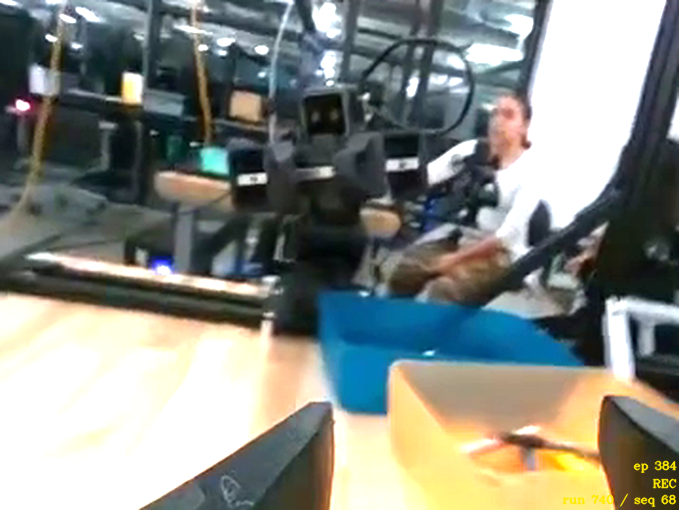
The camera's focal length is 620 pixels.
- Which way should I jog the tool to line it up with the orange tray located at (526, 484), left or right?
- Right, no doubt.
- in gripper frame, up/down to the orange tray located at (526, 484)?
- Just 17.6 centimeters down.
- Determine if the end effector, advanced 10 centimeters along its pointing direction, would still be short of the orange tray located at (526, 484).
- Yes.
